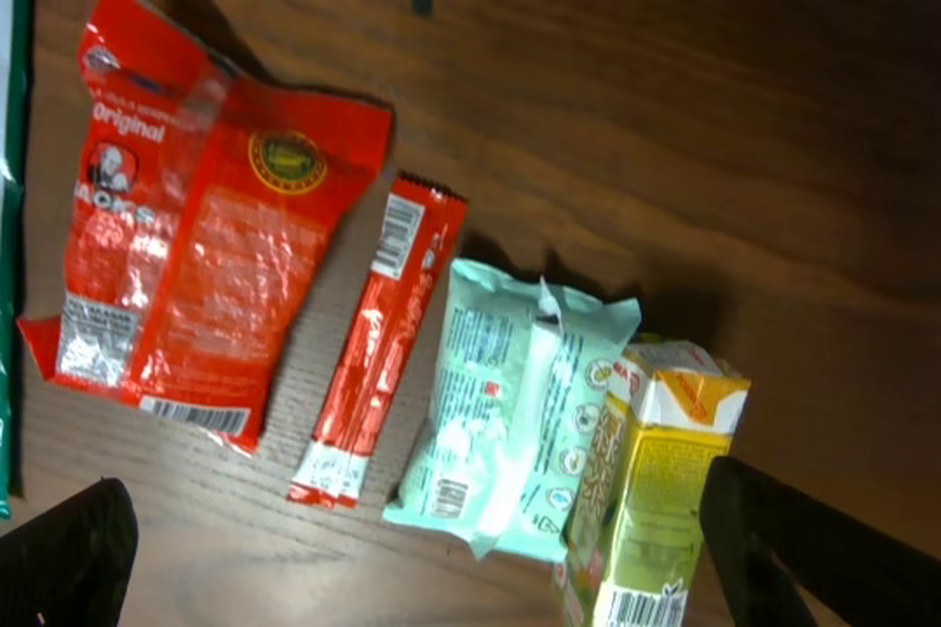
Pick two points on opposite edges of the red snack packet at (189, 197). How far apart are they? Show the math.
Actual size ≈ 13.5 cm
Endpoints: (106, 394), (243, 73)
Size in pixels = √((243 - 106)² + (394 - 73)²) = 349 px
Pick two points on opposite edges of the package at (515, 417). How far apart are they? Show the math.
Actual size ≈ 6.7 cm
Endpoints: (432, 394), (590, 438)
Size in pixels = √((590 - 432)² + (438 - 394)²) = 164 px
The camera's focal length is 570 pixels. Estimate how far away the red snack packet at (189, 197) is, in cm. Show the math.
Distance from the camera = focal length · actual size / size in pixels = 570 · 13.5 / 349 = 22.0 cm
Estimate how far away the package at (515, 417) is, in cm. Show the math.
Distance from the camera = focal length · actual size / size in pixels = 570 · 6.7 / 164 = 23.3 cm
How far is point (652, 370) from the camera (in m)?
0.205
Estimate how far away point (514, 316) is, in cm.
22.9
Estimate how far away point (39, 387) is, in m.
0.263
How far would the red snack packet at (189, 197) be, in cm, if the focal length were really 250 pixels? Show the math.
Distance from the camera = focal length · actual size / size in pixels = 250 · 13.5 / 349 = 9.7 cm
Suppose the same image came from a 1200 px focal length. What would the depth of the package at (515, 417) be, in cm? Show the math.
Distance from the camera = focal length · actual size / size in pixels = 1200 · 6.7 / 164 = 49.0 cm
